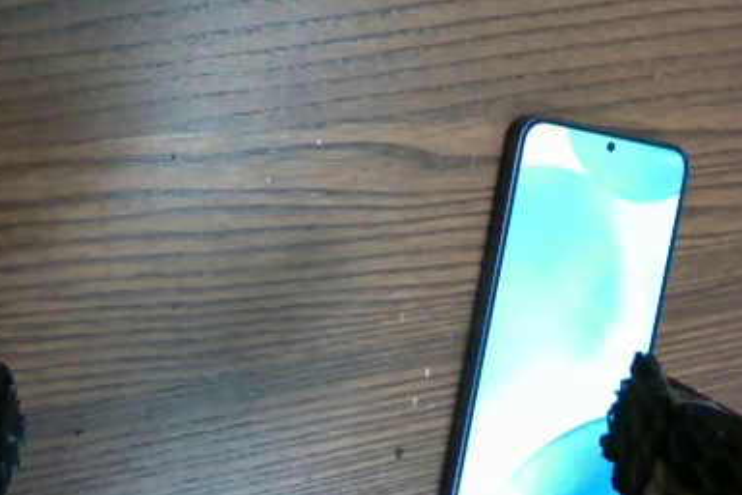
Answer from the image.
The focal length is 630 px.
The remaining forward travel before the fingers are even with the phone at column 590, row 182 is 12.4 cm.
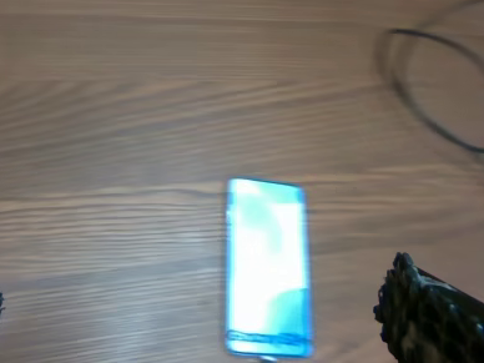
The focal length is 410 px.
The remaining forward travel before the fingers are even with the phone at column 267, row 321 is 17.5 cm.
